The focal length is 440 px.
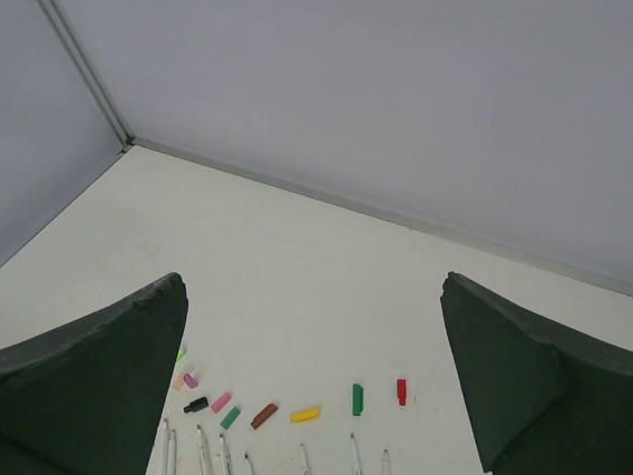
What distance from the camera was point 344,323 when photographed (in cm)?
68.7

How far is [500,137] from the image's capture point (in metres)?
0.602

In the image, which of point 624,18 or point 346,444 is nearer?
point 624,18

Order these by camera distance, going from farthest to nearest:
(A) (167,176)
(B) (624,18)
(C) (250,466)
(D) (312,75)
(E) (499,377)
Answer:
(A) (167,176) → (D) (312,75) → (C) (250,466) → (B) (624,18) → (E) (499,377)

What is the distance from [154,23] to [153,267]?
0.436 metres

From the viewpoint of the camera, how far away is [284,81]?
0.716 metres

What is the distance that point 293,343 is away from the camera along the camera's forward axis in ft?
2.215

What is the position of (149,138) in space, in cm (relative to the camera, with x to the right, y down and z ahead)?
(-40.9, -24.3, 105.9)

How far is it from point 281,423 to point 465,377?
53.0 cm

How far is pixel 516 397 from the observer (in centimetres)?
9.5

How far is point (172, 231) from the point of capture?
855 mm

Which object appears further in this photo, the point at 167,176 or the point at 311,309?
the point at 167,176

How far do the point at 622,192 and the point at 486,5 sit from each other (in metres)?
0.311

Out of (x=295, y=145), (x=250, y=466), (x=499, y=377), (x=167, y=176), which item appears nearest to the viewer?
(x=499, y=377)

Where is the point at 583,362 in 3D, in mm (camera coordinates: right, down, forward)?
(46, 21, 73)

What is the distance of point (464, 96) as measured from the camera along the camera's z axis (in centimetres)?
58.2

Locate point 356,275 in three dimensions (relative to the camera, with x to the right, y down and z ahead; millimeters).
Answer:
(67, 65, 740)

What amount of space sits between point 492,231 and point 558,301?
15.3cm

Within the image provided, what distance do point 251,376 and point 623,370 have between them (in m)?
0.630

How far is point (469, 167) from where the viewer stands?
66.7 cm

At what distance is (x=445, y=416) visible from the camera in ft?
1.915

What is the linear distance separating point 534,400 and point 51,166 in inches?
43.10

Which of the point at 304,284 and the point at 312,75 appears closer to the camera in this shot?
the point at 312,75
